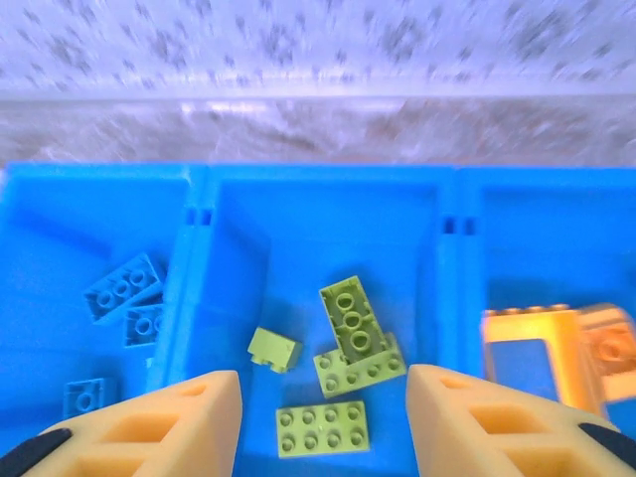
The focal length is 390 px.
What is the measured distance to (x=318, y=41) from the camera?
0.359 meters

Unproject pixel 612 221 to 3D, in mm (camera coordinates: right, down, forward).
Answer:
(184, -11, 241)

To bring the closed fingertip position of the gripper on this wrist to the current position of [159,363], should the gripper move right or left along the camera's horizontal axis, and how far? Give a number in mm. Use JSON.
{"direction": "left", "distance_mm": 88}

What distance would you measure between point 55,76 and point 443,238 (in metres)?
0.480

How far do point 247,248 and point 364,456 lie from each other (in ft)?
0.567

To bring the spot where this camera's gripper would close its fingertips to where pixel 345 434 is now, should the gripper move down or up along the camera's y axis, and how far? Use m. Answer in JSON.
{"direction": "down", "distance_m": 0.099}

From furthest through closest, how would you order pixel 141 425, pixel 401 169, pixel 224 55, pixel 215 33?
pixel 224 55, pixel 215 33, pixel 401 169, pixel 141 425

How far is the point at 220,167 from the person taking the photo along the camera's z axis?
0.792 feet

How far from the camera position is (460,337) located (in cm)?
19.0

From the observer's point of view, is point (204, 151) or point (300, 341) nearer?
point (300, 341)

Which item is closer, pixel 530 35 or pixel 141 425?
pixel 141 425

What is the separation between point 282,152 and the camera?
0.371 metres

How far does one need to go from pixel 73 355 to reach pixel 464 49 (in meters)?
0.433

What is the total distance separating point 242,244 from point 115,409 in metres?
0.214

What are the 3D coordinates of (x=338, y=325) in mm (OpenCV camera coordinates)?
(14, 64, 289)

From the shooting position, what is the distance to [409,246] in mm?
313

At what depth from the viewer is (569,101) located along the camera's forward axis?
347mm

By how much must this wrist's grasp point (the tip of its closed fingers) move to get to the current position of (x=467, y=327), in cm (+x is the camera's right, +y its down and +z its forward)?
(7.2, 0.8, 9.7)

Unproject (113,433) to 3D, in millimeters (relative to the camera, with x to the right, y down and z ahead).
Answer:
(-35, 33, 65)

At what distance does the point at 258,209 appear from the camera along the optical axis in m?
0.279

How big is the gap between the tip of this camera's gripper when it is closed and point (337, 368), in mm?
203

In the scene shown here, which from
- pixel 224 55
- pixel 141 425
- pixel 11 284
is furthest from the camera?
pixel 224 55

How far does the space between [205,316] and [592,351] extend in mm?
253

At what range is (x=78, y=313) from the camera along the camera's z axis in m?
0.328

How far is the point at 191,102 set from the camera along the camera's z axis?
16.17 inches

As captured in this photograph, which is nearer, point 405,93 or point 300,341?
point 300,341

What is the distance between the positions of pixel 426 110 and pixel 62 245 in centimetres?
33.8
